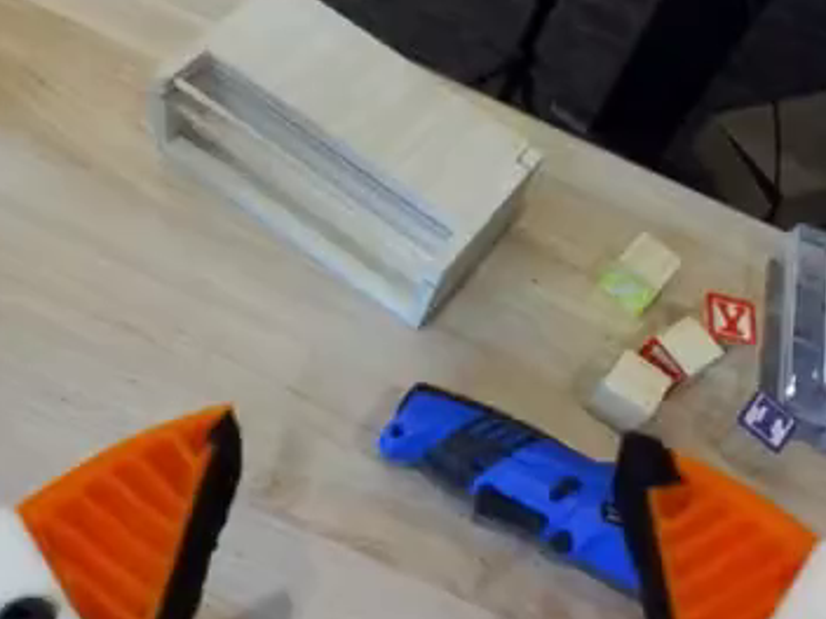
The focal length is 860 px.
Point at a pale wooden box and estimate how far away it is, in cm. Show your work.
Location: (339, 141)
Edge pixels: (275, 233), (397, 55)
Size in pixels = √((397 − 275)² + (233 − 55)²) = 216 px
Actual size ≈ 12.1 cm
Distance from the camera = focal length × actual size / size in pixels = 860 × 12.1 / 216 = 48.2 cm
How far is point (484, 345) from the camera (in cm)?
47.5
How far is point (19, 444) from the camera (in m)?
0.397
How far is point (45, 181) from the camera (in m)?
0.459
